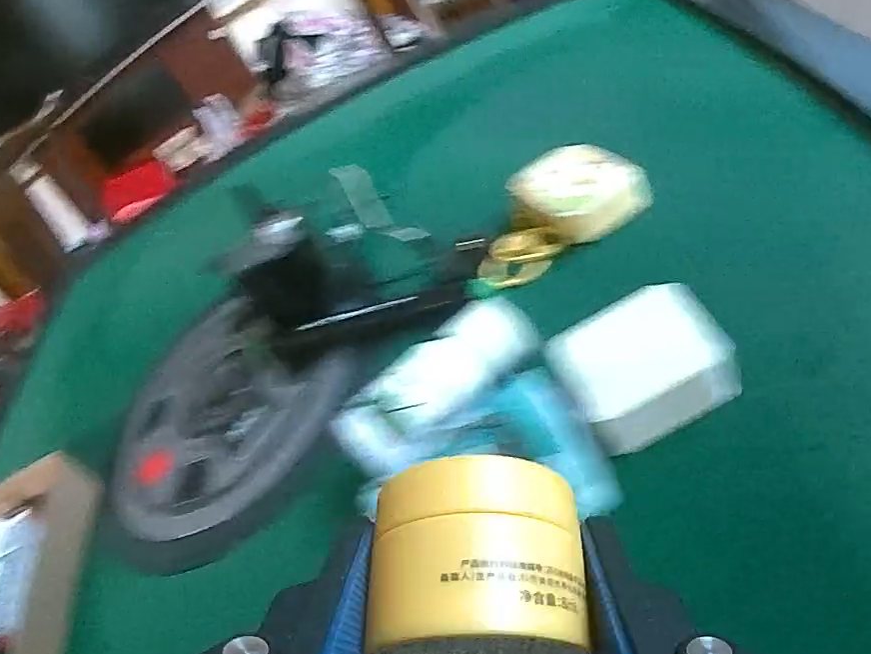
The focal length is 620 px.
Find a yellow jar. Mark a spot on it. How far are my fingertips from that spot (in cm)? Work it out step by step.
Where the fingertips would meet: pixel (477, 555), depth ≈ 12.9 cm
Yellow jar: pixel (477, 571), depth ≈ 9.4 cm
Ahead = object depth - fingertip depth = 9.4 - 12.9 = -3.5 cm
Right of the fingertips ≈ 0.0 cm
Down from the fingertips ≈ -0.7 cm
Straight-line distance = √(ahead² + right² + down²) = √((-3.5)² + 0.0² + (-0.7)²) = 3.6 cm
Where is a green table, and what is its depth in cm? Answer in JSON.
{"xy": [855, 526], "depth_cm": 16.0}
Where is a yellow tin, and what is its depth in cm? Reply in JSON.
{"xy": [580, 191], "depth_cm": 28.8}
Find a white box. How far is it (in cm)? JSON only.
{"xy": [645, 366], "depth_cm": 20.3}
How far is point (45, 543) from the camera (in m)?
0.287
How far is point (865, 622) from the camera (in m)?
0.141
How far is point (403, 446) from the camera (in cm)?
22.7
